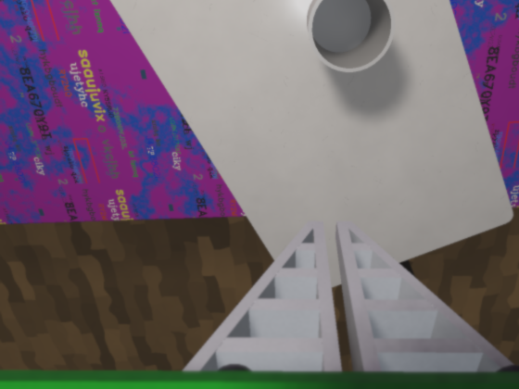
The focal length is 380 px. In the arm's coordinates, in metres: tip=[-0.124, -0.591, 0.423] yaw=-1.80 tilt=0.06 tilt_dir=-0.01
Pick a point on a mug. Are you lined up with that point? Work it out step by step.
Mug: at (349, 19)
Where the gripper would land: (308, 55)
Error right in the picture ≈ 0.041 m
Error up in the picture ≈ 0.036 m
Picture right, in the arm's axes = (cos(yaw), sin(yaw)) = (cos(-1.80), sin(-1.80)) = (-0.227, -0.974)
Picture up, in the arm's axes = (-sin(yaw), cos(yaw)) = (0.974, -0.227)
Move = error right * picture right + error up * picture up = 0.041 * (-0.227, -0.974) + 0.036 * (0.974, -0.227) = (0.026, -0.048) m
New position = tip + move = (-0.124, -0.591) + (0.026, -0.048) = (-0.098, -0.639) m
Length of the move = sqrt(0.026^2 + (-0.048)^2) = 0.055 m
Lined up (within 0.02 m)? 0.055 >= 0.02, so no
